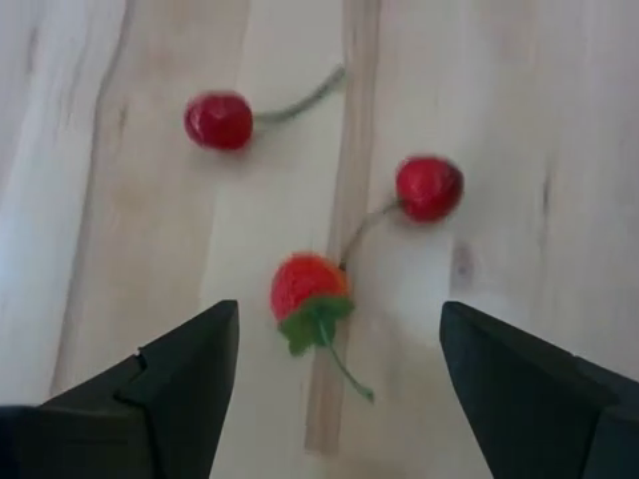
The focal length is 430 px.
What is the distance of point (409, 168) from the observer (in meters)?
0.144

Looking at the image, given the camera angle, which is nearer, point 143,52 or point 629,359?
point 629,359

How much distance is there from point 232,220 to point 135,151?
50 millimetres

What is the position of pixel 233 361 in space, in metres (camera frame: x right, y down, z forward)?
(-0.020, 0.029, 0.101)

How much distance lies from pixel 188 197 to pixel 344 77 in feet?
0.252

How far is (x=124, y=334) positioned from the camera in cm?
15.5

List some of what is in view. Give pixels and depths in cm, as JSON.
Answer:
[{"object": "green leafy cap", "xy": [314, 323], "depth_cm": 13.7}]

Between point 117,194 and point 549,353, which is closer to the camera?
point 549,353

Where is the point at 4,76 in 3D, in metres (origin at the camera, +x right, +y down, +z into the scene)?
(-0.136, -0.070, 0.179)

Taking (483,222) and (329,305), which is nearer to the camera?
(329,305)

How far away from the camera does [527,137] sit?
0.162 m

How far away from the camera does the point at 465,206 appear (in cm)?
15.8

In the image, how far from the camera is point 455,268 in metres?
0.154

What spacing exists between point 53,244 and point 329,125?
0.117 metres

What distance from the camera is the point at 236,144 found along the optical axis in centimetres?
15.3

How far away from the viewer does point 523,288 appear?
0.152m

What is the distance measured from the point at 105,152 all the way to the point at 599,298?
0.191 metres

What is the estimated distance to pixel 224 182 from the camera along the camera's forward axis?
16.4 centimetres
